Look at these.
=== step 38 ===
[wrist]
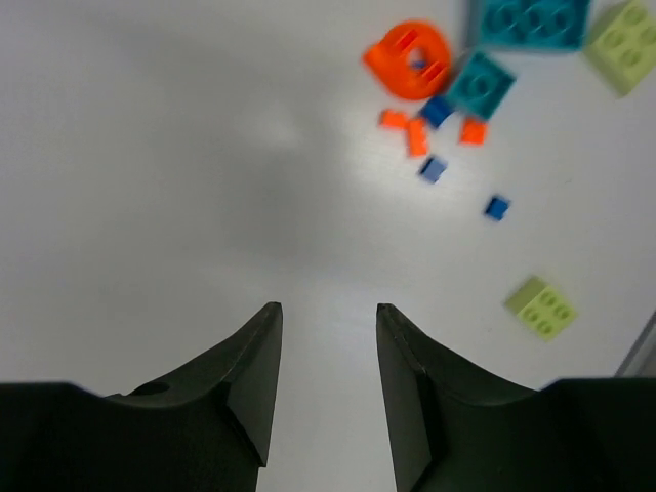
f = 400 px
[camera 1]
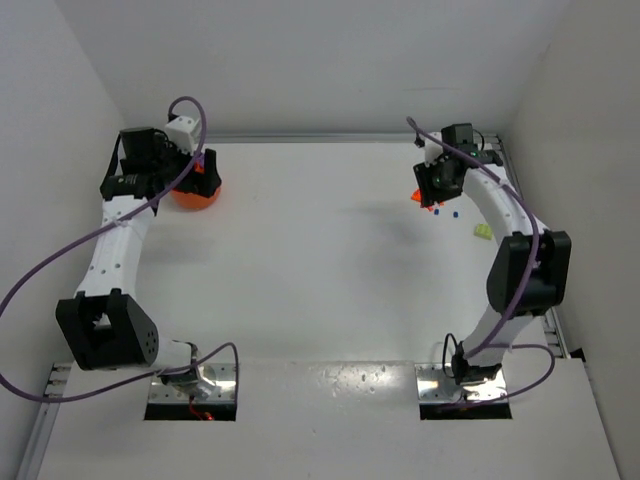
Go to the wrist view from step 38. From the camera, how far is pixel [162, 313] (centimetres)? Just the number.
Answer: 29
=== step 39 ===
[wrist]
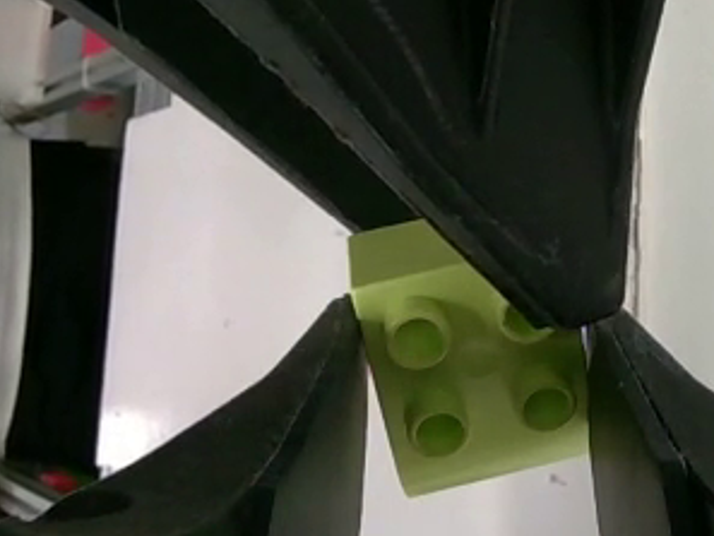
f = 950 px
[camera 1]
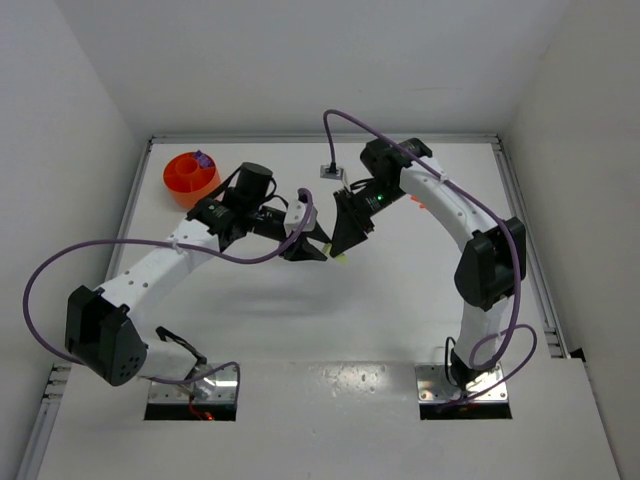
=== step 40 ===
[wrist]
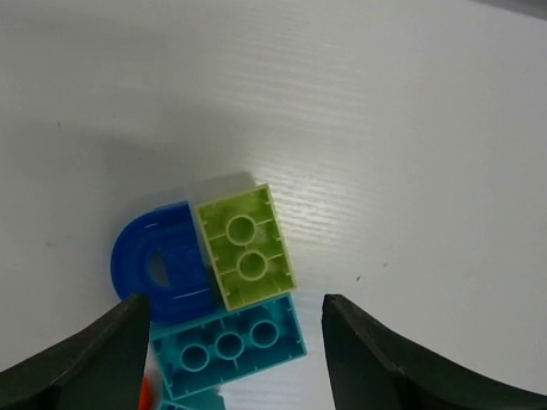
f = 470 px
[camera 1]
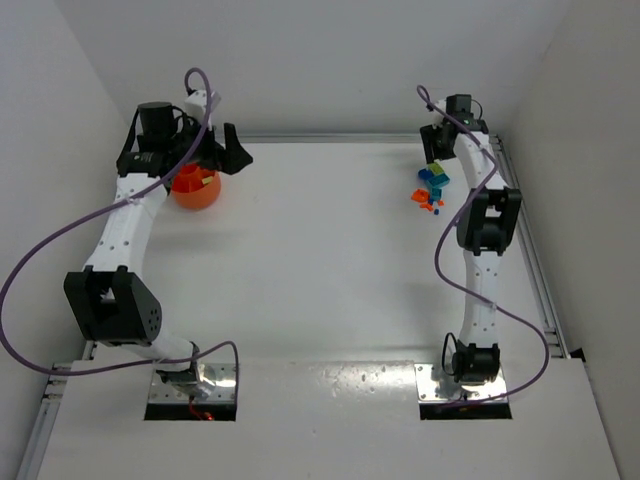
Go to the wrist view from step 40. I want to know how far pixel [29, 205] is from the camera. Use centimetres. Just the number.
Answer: 19
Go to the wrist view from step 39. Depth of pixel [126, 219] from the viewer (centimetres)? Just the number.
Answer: 90
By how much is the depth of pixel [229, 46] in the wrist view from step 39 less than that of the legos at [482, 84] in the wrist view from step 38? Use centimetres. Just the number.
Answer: 10
